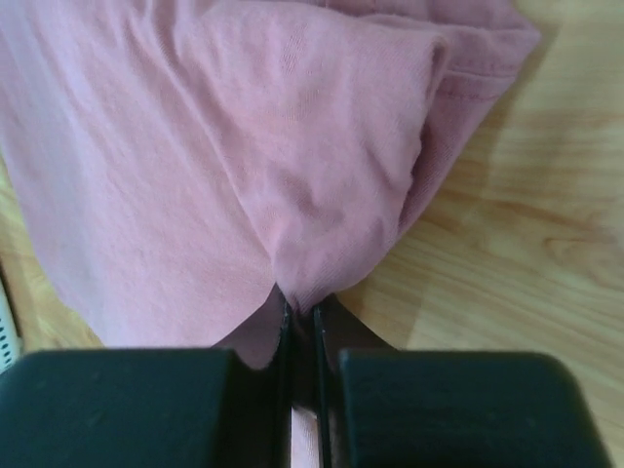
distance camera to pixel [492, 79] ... 10.0 centimetres
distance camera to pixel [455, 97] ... 10.5 centimetres
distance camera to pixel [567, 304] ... 11.3 centimetres
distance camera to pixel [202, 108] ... 13.6 centimetres
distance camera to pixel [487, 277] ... 12.4 centimetres
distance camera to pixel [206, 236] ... 16.7 centimetres
